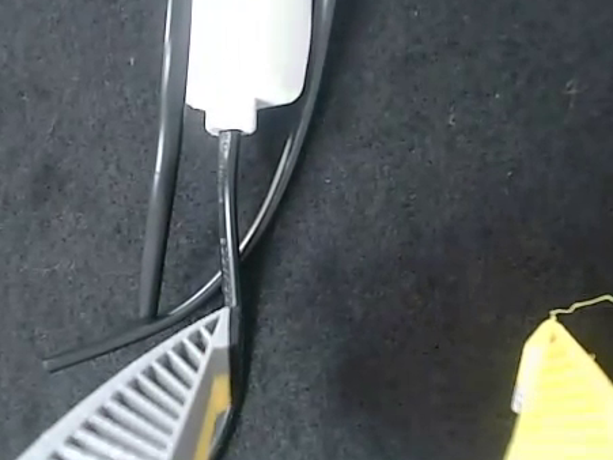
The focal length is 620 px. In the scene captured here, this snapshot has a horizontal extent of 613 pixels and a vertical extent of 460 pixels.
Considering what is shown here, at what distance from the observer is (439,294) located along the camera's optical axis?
137 millimetres

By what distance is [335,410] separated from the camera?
141mm

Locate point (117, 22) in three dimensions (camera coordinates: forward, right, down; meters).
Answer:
(0.171, -0.053, -0.058)

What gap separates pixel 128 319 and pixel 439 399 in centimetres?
8.0

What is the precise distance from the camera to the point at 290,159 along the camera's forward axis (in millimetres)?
148

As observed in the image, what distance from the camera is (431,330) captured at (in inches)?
5.39

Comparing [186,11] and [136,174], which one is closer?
[186,11]

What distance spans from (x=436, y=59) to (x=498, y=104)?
0.017 metres

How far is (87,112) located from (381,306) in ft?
0.321

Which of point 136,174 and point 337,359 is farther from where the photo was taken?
point 136,174

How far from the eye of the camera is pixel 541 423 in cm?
9.2

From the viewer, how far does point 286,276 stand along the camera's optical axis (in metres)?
0.148

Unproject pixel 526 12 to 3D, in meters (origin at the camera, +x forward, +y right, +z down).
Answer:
(0.137, 0.047, -0.047)

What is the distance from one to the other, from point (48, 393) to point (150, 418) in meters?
0.086

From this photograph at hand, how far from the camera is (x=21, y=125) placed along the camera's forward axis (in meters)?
0.178

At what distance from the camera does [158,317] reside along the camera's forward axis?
0.517 ft

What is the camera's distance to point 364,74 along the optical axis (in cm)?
14.7

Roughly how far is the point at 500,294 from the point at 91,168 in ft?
0.362

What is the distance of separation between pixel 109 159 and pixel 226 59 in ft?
0.168

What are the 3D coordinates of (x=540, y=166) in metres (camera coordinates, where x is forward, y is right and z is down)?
(0.133, 0.049, -0.013)
